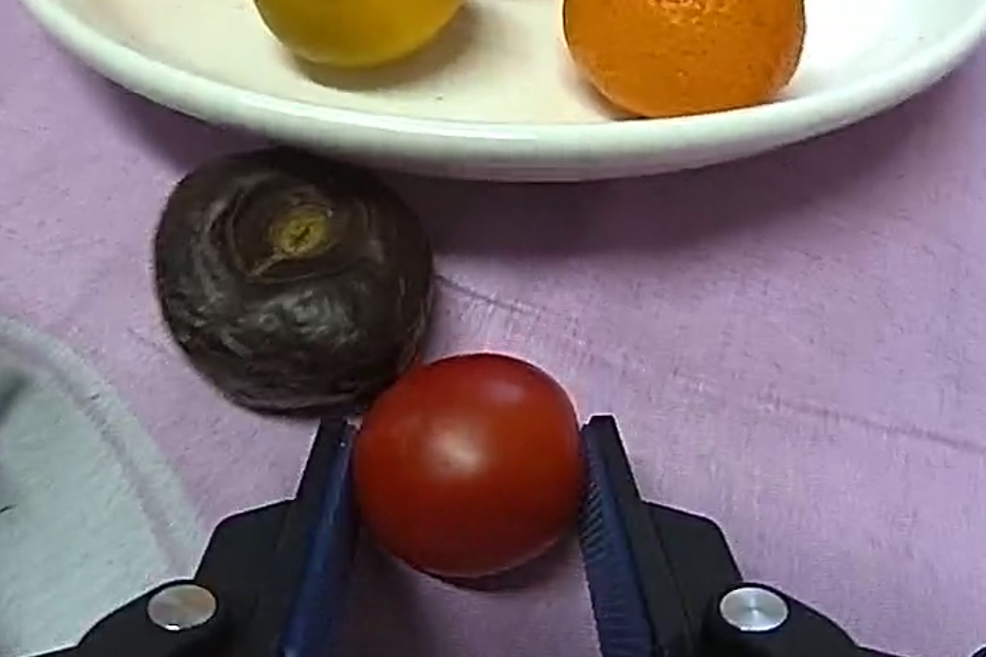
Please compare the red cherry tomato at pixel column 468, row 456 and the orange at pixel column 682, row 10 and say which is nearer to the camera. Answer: red cherry tomato
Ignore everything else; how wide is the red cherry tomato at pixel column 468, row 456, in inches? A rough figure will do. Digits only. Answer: 1
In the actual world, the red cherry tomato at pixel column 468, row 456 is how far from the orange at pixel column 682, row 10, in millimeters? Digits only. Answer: 80
